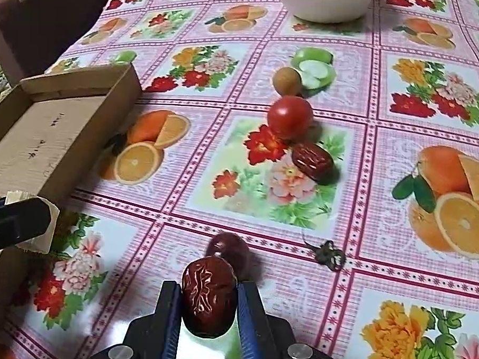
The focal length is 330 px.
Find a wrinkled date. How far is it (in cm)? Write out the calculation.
Location: (208, 283)
Opposite edges: (209, 256), (209, 337)
Apparent size = 337 - 256 = 81 px
Actual size ~ 3.1 cm
Depth = focal length * actual size / apparent size = 330 * 3.1 / 81 = 12.6 cm
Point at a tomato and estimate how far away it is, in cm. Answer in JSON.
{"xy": [290, 114], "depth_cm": 21.3}
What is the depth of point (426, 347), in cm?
12.4
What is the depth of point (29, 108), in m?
0.392
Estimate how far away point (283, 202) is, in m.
0.201
